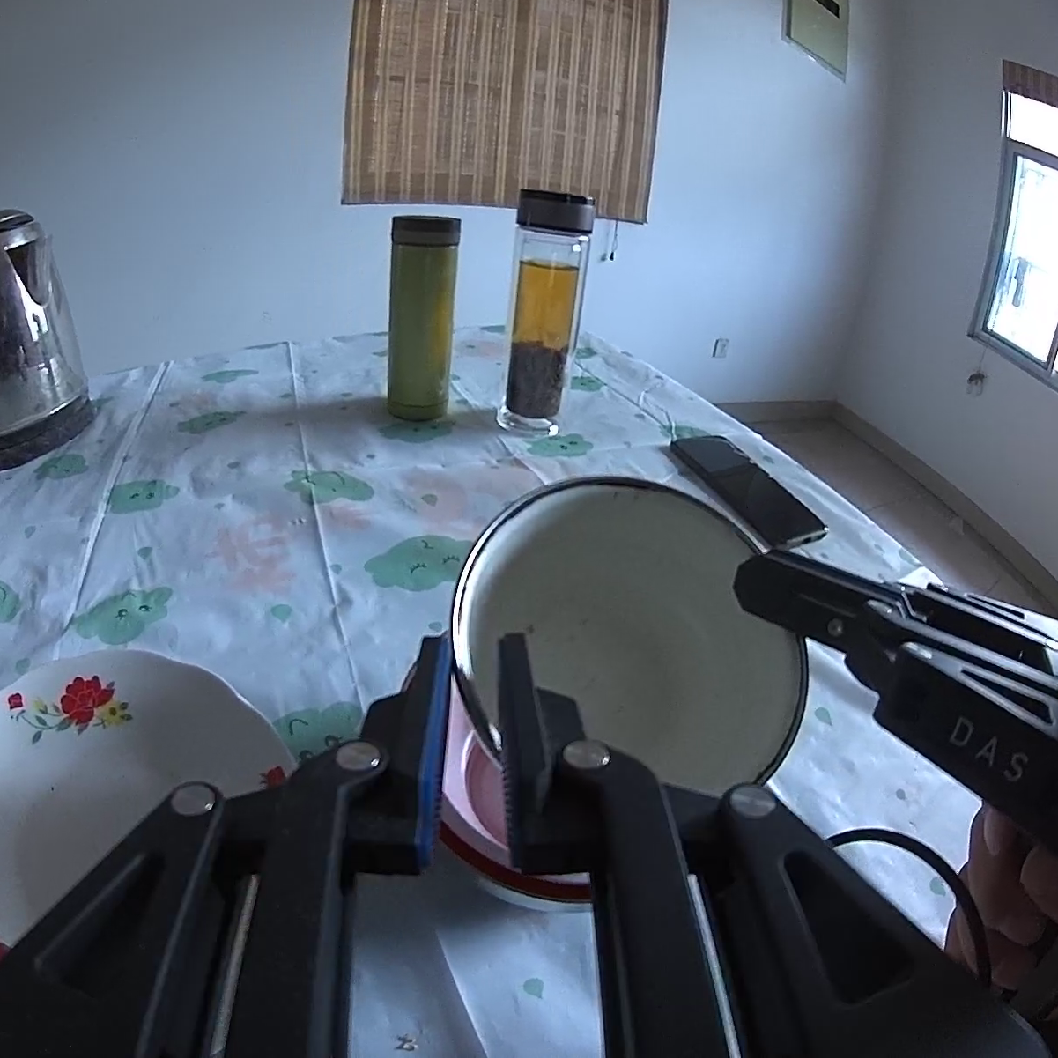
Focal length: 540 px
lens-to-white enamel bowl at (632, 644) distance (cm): 17
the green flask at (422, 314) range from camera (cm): 44
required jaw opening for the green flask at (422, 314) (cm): 6
